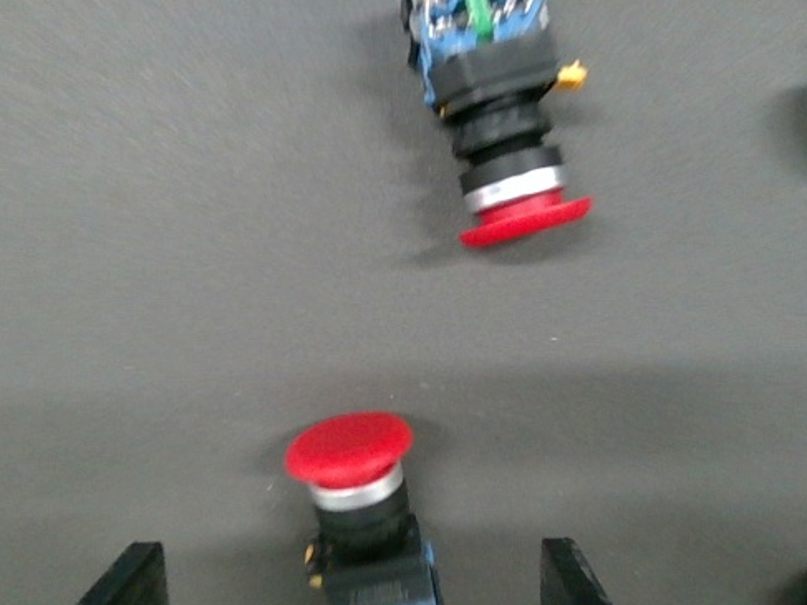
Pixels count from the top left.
Where in the image can you see a red button? Don't guess: give "N/A" if it isn't shown.
(360,517)
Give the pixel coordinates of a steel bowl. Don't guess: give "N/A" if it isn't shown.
N/A
